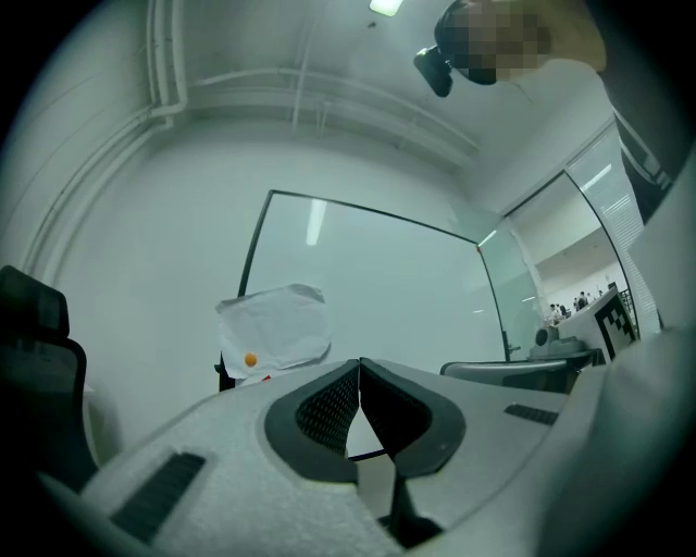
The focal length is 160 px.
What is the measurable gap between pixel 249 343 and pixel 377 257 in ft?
1.613

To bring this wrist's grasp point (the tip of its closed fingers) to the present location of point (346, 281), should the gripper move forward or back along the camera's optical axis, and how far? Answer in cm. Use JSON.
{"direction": "forward", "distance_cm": 40.8}

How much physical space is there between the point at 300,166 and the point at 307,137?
24.13 inches

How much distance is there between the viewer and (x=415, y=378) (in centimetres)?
7.9

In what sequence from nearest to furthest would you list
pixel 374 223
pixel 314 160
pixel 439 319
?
pixel 439 319, pixel 374 223, pixel 314 160

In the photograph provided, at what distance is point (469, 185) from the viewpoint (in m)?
1.828

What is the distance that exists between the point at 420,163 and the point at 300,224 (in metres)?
2.221

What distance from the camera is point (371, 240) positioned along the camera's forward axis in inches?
24.35

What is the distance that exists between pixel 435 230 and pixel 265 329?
878mm

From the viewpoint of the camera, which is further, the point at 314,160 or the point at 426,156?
the point at 426,156

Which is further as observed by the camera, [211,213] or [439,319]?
[211,213]

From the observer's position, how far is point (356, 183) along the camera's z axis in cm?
125.4

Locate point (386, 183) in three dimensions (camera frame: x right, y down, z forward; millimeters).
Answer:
(317, -895, 1389)

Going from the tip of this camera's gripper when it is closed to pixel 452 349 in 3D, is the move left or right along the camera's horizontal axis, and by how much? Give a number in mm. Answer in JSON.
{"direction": "right", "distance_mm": 379}

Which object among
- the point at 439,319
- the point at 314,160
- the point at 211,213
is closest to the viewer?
the point at 439,319

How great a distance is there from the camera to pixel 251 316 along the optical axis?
391 millimetres

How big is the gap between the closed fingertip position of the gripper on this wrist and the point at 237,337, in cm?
40.8

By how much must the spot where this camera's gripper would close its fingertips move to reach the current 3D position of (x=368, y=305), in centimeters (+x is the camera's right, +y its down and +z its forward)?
(4.1, 2.9, 40.0)

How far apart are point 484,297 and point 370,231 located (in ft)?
2.298

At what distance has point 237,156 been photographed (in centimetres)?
102.5

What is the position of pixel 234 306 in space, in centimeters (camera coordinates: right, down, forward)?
(-31.5, 7.2, 38.0)

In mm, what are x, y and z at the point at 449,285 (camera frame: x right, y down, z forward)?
(431, 29, 669)

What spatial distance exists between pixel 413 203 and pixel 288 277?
1.367 metres

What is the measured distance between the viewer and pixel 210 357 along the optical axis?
1.135 ft

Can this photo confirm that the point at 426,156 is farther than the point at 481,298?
Yes

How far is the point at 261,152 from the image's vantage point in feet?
3.641

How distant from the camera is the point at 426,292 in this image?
1.998 feet
